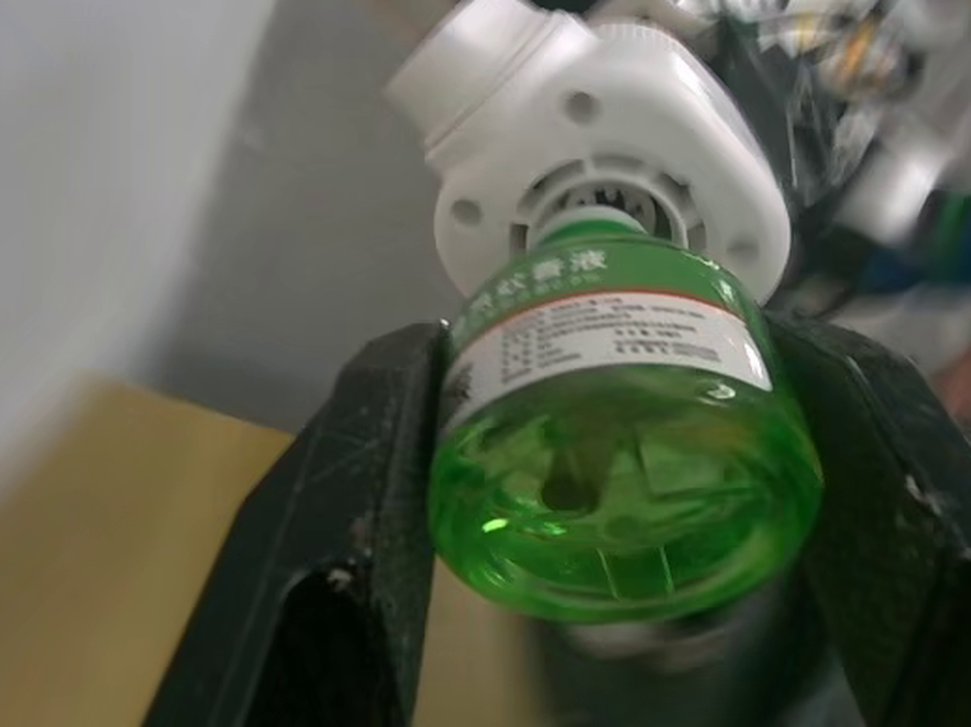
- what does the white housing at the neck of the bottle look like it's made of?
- It looks like molded plastic.
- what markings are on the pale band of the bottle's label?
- It has several lines of small dark printed text.
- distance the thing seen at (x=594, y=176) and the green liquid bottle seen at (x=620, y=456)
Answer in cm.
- 5.5cm.
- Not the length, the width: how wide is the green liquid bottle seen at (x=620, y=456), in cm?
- 4.4cm.
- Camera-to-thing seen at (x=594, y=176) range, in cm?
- 11.7cm.
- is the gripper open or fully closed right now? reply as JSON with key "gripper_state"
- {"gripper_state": "open"}
